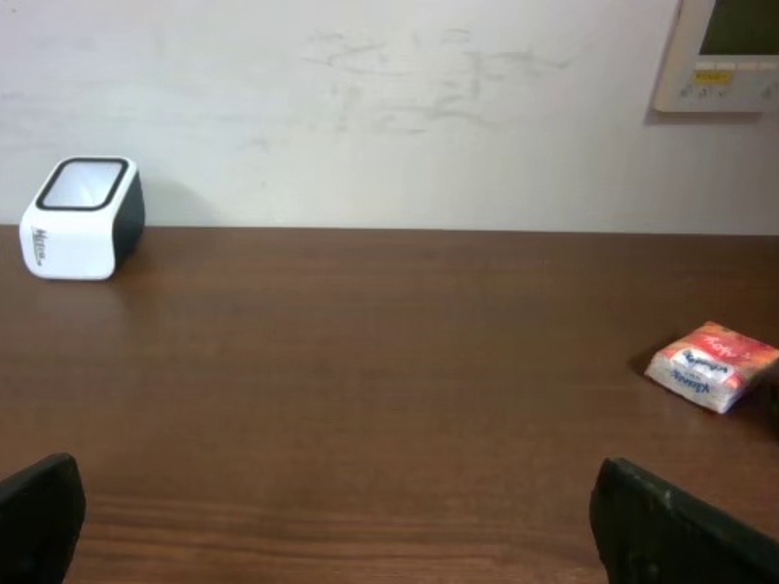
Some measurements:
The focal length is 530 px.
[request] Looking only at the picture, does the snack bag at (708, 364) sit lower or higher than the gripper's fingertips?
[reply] higher
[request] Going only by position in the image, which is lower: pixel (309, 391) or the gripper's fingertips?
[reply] the gripper's fingertips
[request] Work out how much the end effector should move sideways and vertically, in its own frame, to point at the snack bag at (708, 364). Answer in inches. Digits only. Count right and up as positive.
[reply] [10.1, -4.9]
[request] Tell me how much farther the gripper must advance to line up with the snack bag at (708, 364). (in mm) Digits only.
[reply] 237
